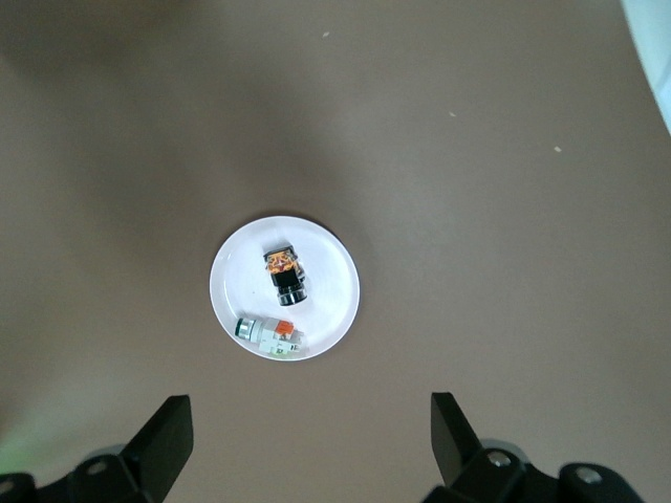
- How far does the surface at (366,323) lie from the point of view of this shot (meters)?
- 0.52 meters
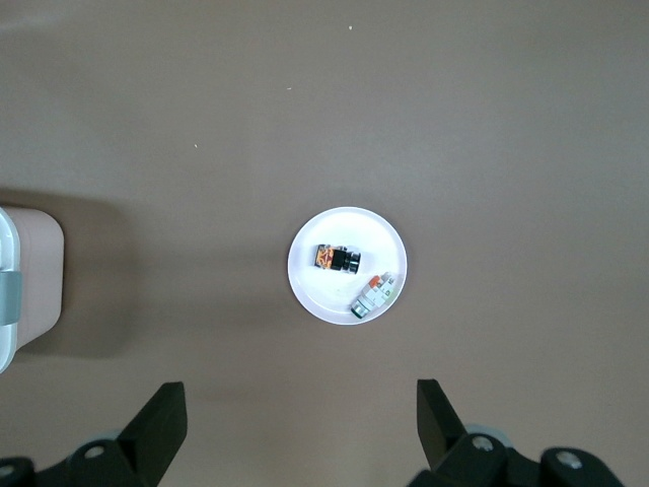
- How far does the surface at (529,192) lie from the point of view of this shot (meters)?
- 0.62 meters
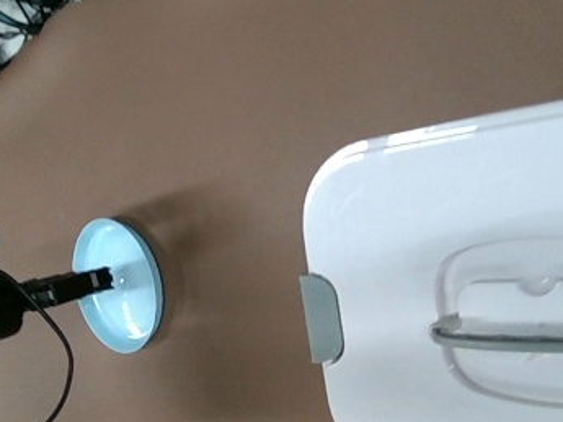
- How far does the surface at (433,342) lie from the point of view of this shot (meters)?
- 0.40 meters
